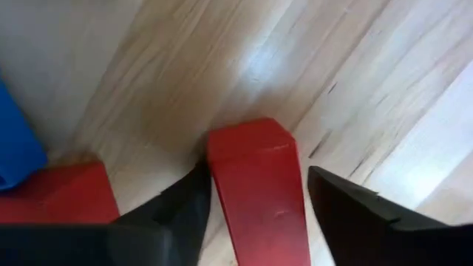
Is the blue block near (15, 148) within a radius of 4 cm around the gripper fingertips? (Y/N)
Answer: N.
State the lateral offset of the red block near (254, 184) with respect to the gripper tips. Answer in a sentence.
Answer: Measured sideways from the fingers, the position of the red block near (254, 184) is 0.6 cm to the left.
